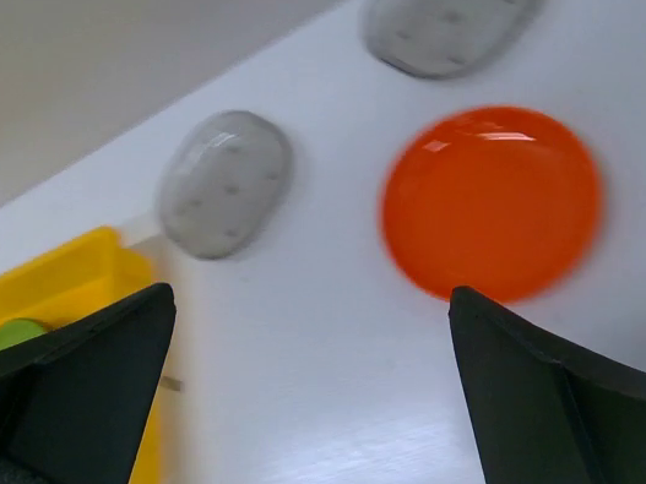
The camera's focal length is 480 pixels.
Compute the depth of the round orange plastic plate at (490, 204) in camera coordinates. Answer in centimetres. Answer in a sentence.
The camera is 34.5 cm from the round orange plastic plate at (490, 204).

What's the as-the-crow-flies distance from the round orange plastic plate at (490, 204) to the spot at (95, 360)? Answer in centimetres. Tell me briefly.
~30.1 cm

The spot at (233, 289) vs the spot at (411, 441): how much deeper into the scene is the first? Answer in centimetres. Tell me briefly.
10.6 cm more distance.

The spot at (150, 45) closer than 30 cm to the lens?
nope

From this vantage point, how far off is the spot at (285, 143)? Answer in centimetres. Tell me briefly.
Estimated at 44.4 cm.

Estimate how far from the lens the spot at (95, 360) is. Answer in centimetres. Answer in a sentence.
Its depth is about 10.1 cm.

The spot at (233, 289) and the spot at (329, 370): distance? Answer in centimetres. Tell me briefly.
Straight line: 11.9 cm.

